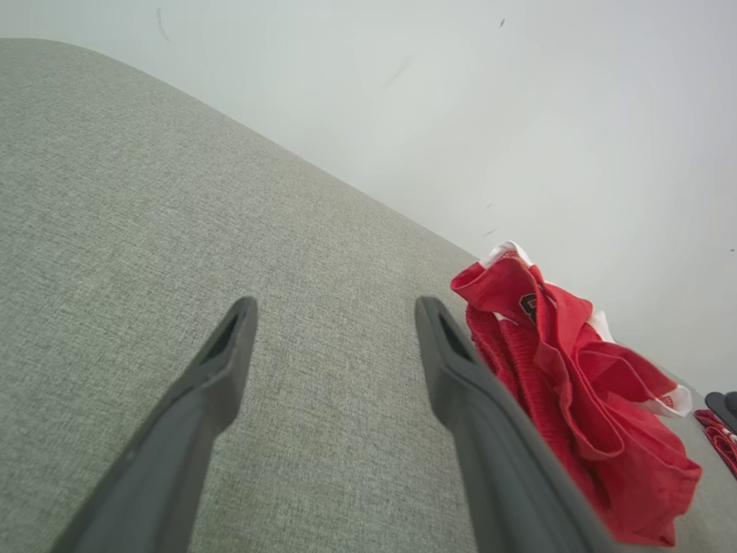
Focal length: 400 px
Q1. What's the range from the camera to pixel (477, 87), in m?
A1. 0.541 meters

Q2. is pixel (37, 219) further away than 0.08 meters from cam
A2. Yes

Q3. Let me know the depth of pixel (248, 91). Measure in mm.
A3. 522 millimeters

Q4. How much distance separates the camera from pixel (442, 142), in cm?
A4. 57.4 centimeters

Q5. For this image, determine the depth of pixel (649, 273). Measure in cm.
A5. 70.6 centimeters

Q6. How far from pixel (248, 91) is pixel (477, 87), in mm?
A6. 307 millimeters

